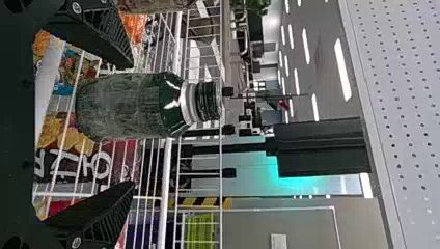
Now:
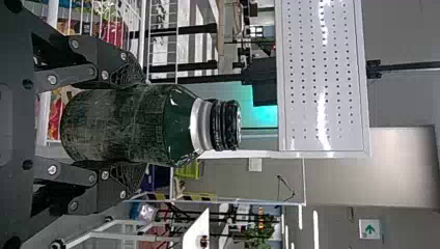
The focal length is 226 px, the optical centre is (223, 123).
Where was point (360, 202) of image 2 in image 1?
out of view
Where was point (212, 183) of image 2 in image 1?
out of view
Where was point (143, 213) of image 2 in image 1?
out of view
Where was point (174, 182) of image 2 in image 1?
out of view
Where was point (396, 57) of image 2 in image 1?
hidden
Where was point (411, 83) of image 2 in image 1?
out of view
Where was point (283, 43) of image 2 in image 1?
[384, 147]
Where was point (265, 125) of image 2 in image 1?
[287, 192]
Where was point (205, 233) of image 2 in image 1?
out of view
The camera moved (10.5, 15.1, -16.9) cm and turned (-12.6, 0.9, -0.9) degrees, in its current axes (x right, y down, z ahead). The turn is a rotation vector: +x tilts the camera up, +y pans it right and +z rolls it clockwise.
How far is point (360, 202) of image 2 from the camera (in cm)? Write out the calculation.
Match in image 1: out of view, so can't triangulate
Depth ≈ 191.6 cm
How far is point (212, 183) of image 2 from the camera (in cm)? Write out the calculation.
Match in image 1: out of view, so can't triangulate
Depth ≈ 213.6 cm
